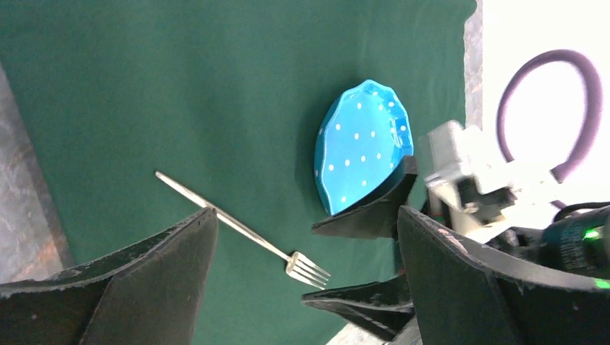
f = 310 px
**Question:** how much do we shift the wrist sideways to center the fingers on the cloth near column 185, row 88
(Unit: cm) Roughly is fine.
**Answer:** Left: 10 cm

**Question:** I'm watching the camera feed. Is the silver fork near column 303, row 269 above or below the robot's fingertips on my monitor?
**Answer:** Below

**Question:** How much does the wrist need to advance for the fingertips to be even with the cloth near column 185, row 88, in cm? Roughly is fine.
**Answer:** Approximately 13 cm

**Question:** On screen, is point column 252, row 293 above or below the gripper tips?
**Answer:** Below

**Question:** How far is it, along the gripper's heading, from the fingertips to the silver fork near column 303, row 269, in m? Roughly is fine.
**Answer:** Approximately 0.06 m

